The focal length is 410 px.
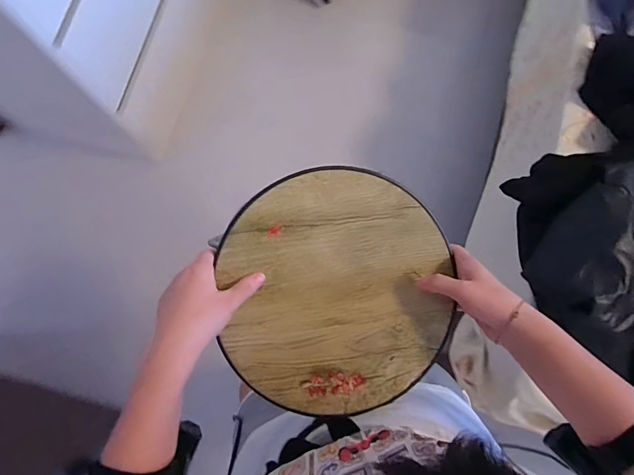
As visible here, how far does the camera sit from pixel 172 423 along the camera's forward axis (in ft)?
1.181

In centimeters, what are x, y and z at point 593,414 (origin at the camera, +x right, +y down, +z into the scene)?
(25.3, 16.2, 37.7)

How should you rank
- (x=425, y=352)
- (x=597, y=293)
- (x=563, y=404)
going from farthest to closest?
1. (x=597, y=293)
2. (x=425, y=352)
3. (x=563, y=404)

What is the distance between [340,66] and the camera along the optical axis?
168.4cm

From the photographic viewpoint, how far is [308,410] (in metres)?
0.468

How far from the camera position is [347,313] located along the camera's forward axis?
0.475 meters

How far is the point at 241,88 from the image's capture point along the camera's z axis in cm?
157.3

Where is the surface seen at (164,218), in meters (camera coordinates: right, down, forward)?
(-0.807, -0.101, 2.160)

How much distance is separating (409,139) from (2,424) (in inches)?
73.77

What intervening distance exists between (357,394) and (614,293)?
470 mm

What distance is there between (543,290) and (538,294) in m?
0.016

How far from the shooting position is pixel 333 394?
47.2cm

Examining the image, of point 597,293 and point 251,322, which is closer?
point 251,322

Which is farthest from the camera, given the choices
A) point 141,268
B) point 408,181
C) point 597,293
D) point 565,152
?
point 141,268

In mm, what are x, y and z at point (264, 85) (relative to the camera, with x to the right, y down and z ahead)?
(-208, -601, 1616)

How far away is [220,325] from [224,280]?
0.059 meters

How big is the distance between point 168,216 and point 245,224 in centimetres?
186.1

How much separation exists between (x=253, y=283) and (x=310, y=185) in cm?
12.5

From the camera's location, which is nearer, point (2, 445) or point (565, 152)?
point (565, 152)

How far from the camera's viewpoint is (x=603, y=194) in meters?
0.685

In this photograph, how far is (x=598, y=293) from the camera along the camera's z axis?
0.664 m

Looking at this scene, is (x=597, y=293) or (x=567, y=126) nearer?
(x=597, y=293)

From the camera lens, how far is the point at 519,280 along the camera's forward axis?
79.9cm
